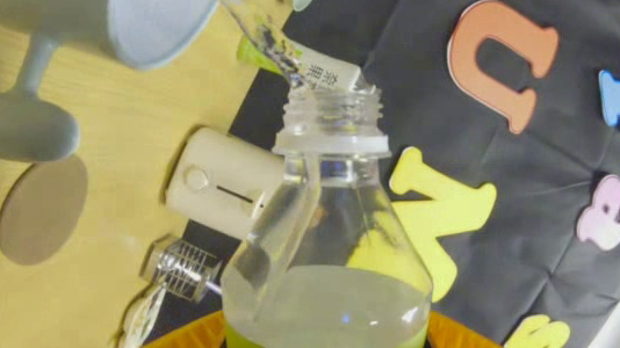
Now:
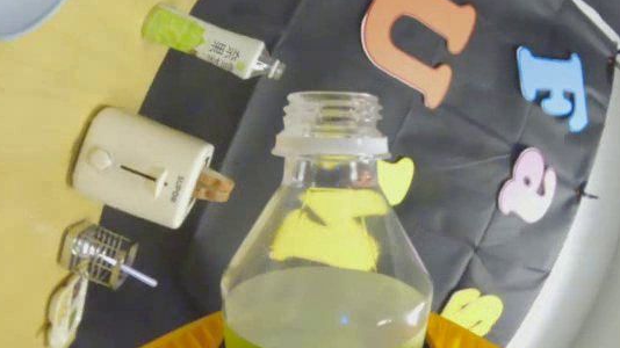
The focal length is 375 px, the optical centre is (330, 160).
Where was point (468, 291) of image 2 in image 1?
[538, 317]
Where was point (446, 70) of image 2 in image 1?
[530, 94]
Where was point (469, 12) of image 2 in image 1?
[552, 34]
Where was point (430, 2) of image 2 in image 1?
[513, 25]
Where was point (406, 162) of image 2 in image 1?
[489, 188]
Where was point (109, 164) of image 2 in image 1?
[206, 184]
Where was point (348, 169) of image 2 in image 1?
moved
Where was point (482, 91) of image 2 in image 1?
[565, 116]
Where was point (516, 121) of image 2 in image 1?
[597, 147]
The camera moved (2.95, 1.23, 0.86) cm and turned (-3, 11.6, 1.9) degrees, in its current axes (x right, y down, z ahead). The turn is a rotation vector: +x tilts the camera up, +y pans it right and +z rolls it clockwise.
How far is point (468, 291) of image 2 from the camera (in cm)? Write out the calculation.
In image 1: (538, 317)
Lens distortion: too large to triangulate
Depth by eye: about 101.7 cm
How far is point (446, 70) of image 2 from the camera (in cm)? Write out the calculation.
In image 1: (530, 94)
Lens distortion: too large to triangulate
Depth by eye: about 86.2 cm
